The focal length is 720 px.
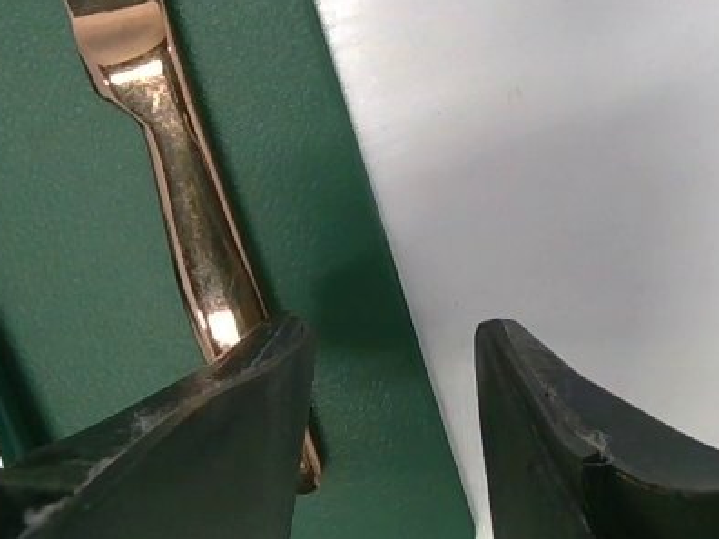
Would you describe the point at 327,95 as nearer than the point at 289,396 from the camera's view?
No

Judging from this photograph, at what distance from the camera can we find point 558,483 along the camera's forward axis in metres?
0.08

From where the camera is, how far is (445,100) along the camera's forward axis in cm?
15.1

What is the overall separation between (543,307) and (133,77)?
10.3cm

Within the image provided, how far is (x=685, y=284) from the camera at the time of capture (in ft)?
0.53

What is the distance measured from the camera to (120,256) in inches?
6.43

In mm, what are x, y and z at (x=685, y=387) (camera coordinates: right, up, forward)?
(80, -29, 170)

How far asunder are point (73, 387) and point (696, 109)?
156 millimetres

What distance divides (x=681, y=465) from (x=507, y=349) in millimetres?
50

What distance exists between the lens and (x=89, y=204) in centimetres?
16.0

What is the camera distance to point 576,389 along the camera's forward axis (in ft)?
0.33

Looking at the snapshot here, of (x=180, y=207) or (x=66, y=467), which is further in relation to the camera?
(x=180, y=207)

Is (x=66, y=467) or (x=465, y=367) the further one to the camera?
(x=465, y=367)

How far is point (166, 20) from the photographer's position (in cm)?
14.3

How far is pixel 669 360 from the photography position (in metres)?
0.17

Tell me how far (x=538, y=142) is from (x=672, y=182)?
3.2cm

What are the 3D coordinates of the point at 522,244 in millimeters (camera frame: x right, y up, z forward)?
(37, 6, 160)

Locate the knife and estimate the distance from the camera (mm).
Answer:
(146, 69), 145 mm
